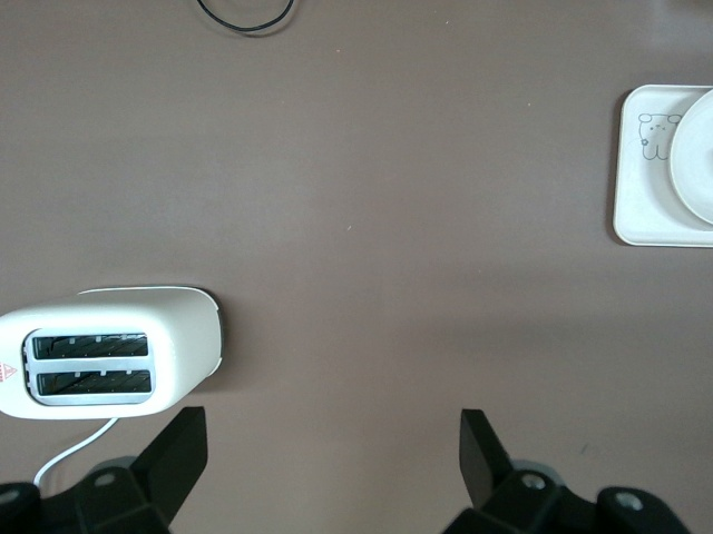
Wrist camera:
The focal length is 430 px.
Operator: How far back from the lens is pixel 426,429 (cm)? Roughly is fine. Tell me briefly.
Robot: The depth is 65 centimeters.
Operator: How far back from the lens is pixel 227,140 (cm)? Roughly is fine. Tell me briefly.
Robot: 61 centimeters.
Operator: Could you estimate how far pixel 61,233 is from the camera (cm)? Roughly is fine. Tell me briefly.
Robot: Estimated at 62 centimeters.
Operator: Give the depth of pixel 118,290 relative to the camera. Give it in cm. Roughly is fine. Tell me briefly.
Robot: Roughly 61 centimeters.
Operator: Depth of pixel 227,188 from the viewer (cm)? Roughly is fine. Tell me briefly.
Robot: That's 61 centimeters.
